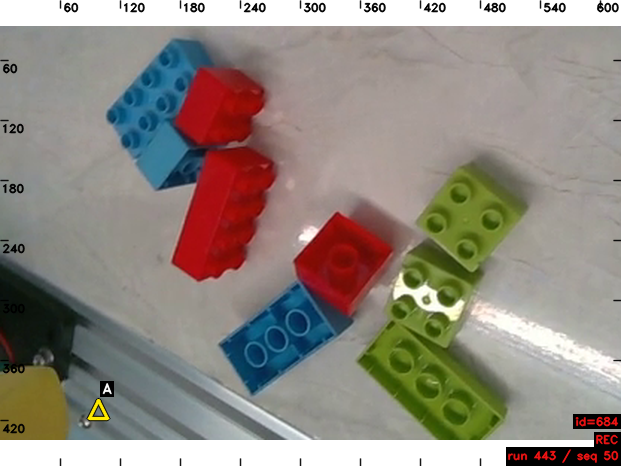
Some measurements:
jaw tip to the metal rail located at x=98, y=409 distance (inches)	13.7
